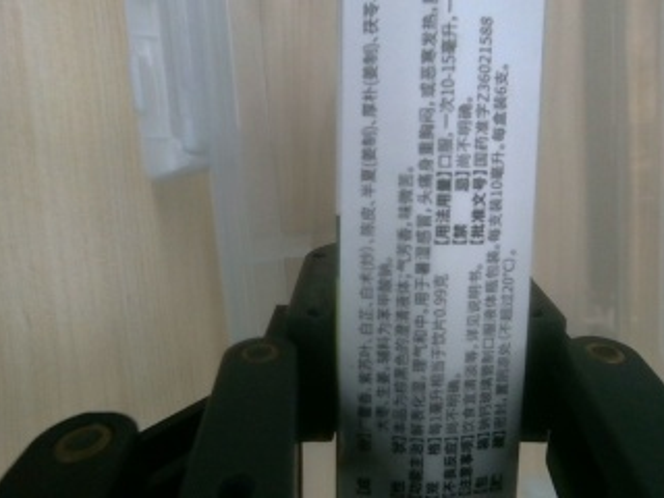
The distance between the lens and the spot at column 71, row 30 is twenty-one centimetres.
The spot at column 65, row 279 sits twenty-three centimetres from the camera.
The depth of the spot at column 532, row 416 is eight centimetres.
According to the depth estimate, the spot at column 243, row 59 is twenty-two centimetres from the camera.
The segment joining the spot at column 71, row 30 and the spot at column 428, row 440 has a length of twenty-four centimetres.
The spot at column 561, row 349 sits seven centimetres from the camera.
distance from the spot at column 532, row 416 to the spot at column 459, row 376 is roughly two centimetres
